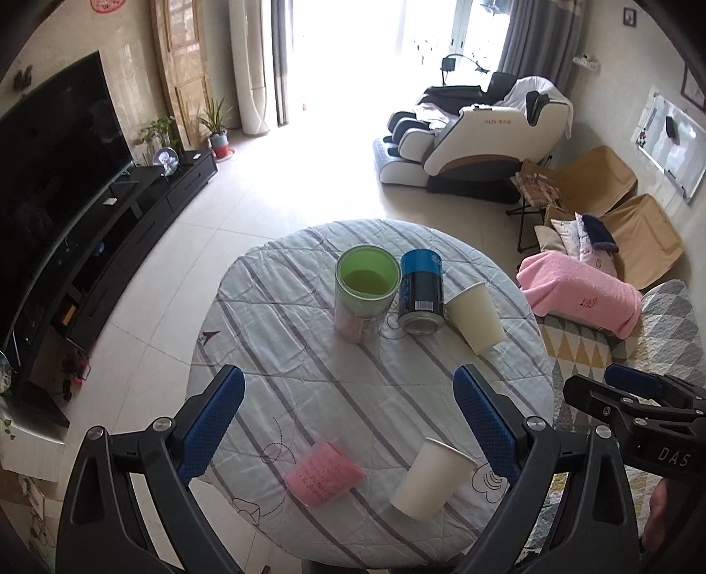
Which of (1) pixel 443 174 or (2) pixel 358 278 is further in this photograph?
(1) pixel 443 174

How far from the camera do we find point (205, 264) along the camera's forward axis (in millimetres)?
1334

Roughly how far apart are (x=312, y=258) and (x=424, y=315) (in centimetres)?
20.8

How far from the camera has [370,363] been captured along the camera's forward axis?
0.355 metres

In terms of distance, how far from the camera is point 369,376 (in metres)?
0.345

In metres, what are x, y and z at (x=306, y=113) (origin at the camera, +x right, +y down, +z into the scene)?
(-0.451, -2.009, 2.588)

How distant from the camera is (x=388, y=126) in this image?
1770 millimetres

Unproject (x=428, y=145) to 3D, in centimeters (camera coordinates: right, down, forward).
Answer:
(51.6, -91.8, 149.2)

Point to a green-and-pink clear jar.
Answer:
(366, 292)

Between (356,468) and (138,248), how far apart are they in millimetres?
1642

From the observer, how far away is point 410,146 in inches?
60.47

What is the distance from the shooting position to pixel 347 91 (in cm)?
267.3

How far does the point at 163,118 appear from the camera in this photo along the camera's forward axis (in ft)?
4.338

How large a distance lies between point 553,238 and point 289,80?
2.592m

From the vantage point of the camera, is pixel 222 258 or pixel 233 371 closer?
pixel 233 371

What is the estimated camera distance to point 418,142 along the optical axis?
1.493 m

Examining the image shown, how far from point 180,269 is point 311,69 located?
111.89 inches

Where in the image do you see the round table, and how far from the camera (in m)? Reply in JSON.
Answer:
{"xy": [282, 353], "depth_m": 0.354}

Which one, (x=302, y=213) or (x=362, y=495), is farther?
(x=302, y=213)
